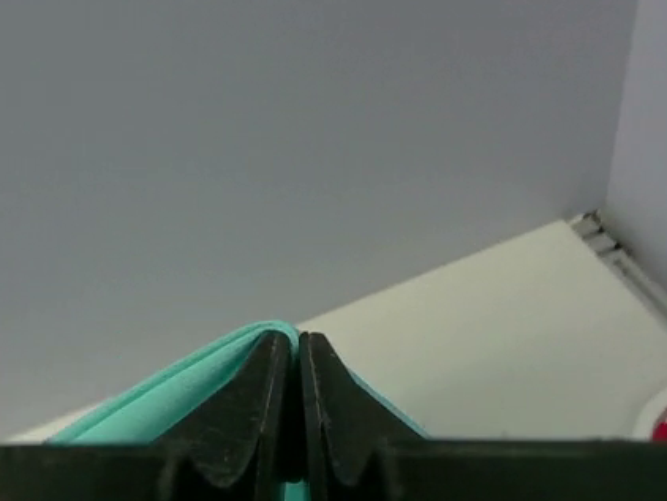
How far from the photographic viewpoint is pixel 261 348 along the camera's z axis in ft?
0.412

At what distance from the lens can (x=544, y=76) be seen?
1.942 feet

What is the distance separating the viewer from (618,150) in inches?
27.21

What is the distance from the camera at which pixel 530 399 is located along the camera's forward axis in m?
0.595

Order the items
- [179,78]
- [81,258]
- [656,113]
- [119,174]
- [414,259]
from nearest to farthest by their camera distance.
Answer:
[179,78] → [119,174] → [81,258] → [656,113] → [414,259]

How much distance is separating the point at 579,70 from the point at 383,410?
58.8 cm

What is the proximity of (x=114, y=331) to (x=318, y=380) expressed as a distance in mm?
566

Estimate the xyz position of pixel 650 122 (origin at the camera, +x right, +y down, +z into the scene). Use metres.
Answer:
(0.312, -0.126, 0.631)

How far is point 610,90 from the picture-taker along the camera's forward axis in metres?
0.635

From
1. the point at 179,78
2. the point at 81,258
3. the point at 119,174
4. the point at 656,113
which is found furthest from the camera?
the point at 656,113

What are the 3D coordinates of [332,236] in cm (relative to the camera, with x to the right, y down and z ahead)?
(-0.2, -1.4, 63.7)

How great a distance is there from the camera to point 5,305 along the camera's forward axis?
0.552m

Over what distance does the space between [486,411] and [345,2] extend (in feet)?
1.264

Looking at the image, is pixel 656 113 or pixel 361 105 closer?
pixel 361 105

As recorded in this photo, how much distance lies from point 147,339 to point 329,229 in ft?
0.736

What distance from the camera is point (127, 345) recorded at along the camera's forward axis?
643 millimetres

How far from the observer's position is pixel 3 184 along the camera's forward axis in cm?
47.0

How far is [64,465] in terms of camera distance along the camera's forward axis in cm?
3.2

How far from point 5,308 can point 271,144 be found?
0.289m

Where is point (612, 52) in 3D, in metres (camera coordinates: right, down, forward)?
(0.262, -0.186, 0.601)

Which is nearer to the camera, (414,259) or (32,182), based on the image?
(32,182)

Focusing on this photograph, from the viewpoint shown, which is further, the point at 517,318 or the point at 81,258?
the point at 517,318

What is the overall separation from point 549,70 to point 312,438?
57.7 cm
